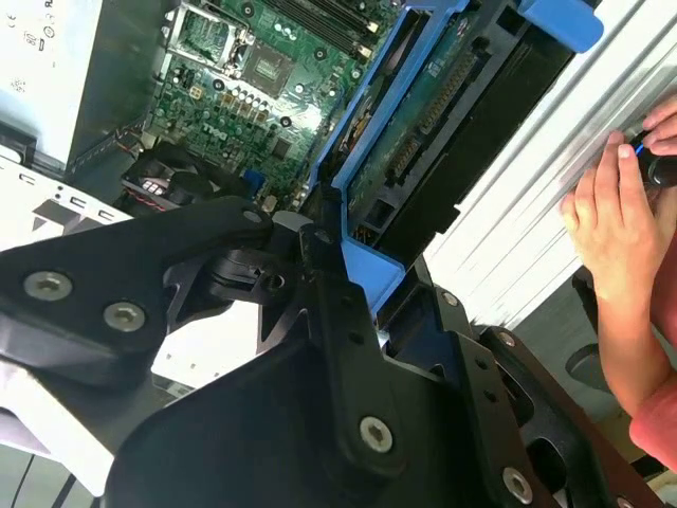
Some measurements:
**Question:** Between the spot at pixel (501, 60) and the spot at pixel (526, 309), which is further from where the shot was taken?
**Answer:** the spot at pixel (526, 309)

**Question:** How far is it from the spot at pixel (526, 309) over to the spot at pixel (167, 97)?
**Answer:** about 52.2cm

**Question:** Compute the depth of the spot at pixel (294, 342) in camera coordinates.
**Answer:** about 8.4cm

